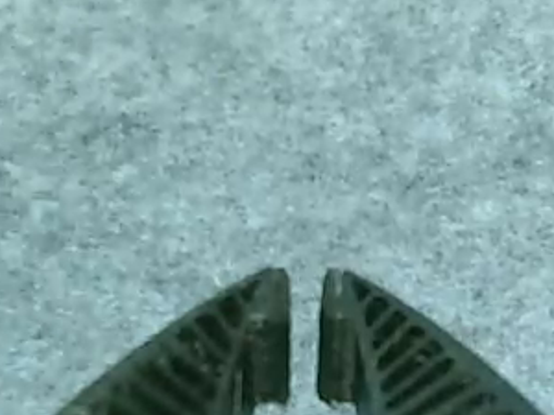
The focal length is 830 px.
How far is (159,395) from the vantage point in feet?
0.328

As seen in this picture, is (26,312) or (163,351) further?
(26,312)

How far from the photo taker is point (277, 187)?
0.159 m

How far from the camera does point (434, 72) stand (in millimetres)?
160

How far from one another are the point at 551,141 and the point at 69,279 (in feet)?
0.314

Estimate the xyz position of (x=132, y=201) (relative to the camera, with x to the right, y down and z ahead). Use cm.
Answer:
(-2.7, -0.1, 15.7)

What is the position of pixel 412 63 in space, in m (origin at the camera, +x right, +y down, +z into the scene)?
(0.026, -0.028, 0.159)

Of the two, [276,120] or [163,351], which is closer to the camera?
[163,351]

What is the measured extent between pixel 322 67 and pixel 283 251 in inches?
1.42

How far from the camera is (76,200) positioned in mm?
156

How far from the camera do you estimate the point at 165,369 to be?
10.5 centimetres

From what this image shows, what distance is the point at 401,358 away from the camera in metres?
0.107

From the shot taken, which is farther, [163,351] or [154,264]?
[154,264]

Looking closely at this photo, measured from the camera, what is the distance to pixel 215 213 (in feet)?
0.519

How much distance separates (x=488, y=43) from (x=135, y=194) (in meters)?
0.074

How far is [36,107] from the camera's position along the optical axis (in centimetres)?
15.5

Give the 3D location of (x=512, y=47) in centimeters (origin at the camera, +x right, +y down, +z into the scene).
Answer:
(4.7, -3.2, 16.1)

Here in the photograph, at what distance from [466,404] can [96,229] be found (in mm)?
83

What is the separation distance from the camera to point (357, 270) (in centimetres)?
16.0

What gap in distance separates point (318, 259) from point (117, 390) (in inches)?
2.58
